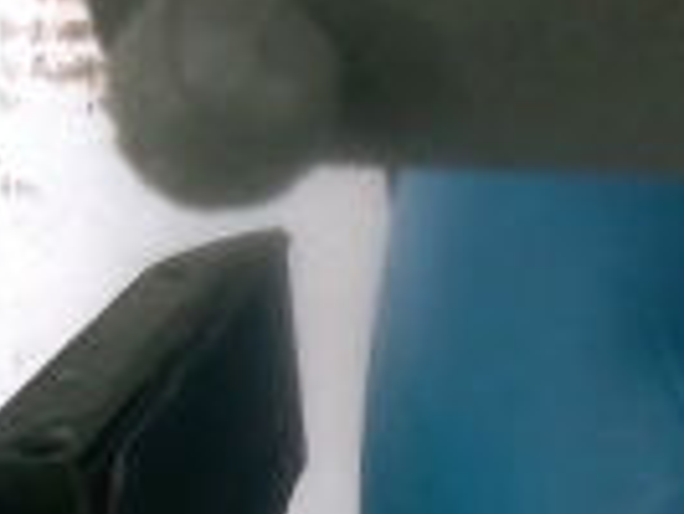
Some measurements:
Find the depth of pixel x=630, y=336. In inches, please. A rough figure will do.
3
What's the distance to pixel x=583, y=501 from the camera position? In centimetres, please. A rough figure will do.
7
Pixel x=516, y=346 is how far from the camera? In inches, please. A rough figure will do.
3
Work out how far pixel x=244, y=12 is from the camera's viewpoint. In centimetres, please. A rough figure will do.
5
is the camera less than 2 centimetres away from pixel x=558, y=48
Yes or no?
no
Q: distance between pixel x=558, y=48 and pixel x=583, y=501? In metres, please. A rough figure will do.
0.03
